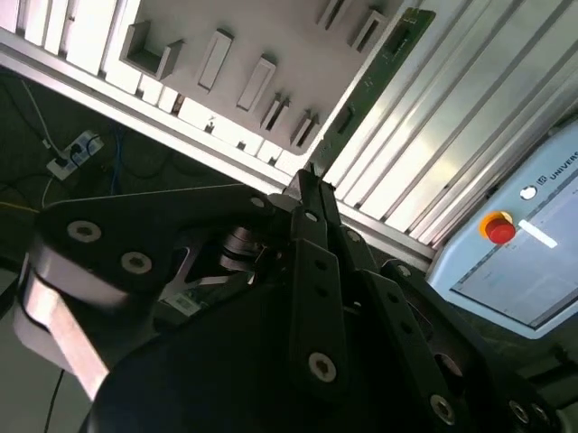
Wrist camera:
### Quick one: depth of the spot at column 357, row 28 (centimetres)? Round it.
33 centimeters

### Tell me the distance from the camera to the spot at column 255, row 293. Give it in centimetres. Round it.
8 centimeters

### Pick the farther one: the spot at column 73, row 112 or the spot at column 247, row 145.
the spot at column 73, row 112

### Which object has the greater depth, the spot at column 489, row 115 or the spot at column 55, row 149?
the spot at column 55, row 149

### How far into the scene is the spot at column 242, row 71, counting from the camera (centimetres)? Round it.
35 centimeters

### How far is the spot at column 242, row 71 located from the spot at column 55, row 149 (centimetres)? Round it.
122 centimeters

